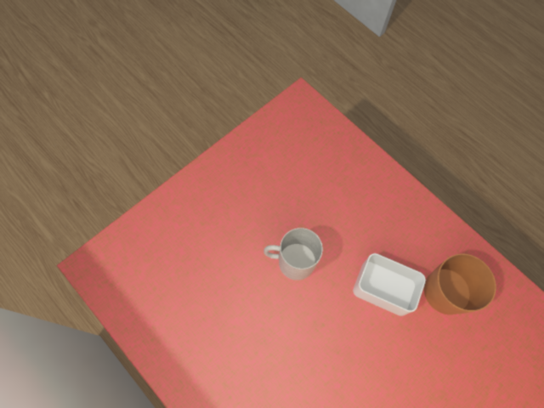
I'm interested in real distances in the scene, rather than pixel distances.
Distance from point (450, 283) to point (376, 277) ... 16.0 centimetres
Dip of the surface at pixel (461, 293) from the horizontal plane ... 0°
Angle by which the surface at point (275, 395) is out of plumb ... 90°
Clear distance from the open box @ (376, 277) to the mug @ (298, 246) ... 9.1 centimetres
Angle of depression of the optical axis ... 68°
